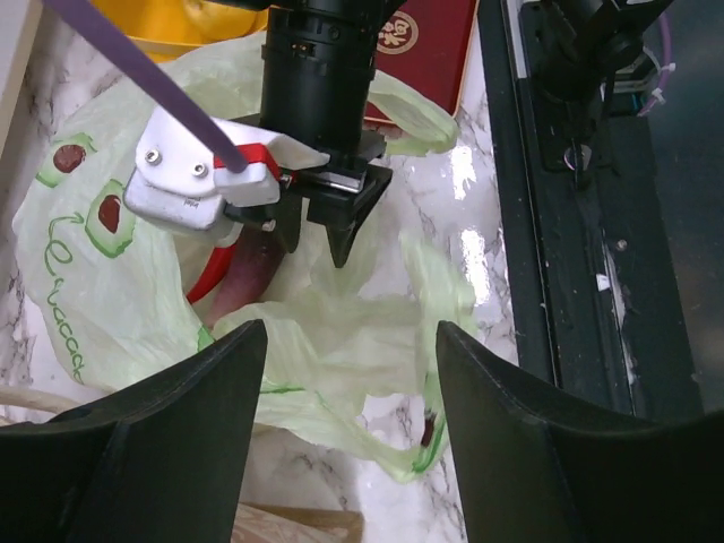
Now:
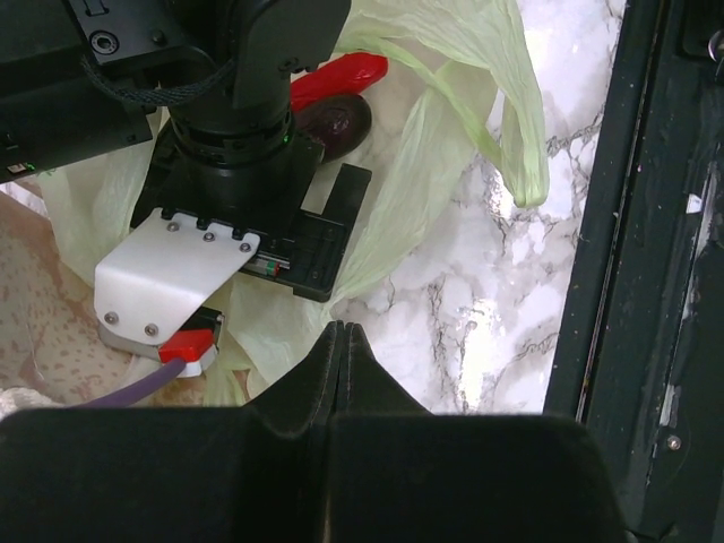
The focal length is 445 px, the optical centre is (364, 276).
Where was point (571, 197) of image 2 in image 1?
[498, 301]
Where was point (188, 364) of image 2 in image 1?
moved
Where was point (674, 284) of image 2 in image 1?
[612, 354]
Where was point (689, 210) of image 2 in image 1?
[600, 288]
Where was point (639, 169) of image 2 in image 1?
[547, 264]
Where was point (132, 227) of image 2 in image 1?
moved
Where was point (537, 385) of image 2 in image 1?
hidden
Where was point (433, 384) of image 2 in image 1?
[424, 503]
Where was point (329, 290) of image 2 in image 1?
moved
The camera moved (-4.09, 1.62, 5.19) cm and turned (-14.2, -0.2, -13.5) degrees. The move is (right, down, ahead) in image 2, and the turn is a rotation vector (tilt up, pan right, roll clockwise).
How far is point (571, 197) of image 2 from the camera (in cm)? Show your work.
Match in image 1: (498, 301)
Lens distortion: small
With the camera's turn undone = (498, 301) rotated by (14.2, 0.2, 13.5) degrees = (504, 222)
Disparity in x = 504 - 571 = -67 px
Pixels from centre = 504 - 364 = 140 px
Depth = (focal length · move right - pixels from centre · move ahead) / disparity = (445 · (-4.09) - 140 · 5.19) / (-67) = (-1820.05 - 726.6) / (-67) = -2546.65 / (-67) = 38.0 cm
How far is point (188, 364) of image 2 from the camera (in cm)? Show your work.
Match in image 1: it moved, so can't triangulate
Estimated depth ≈ 21.2 cm
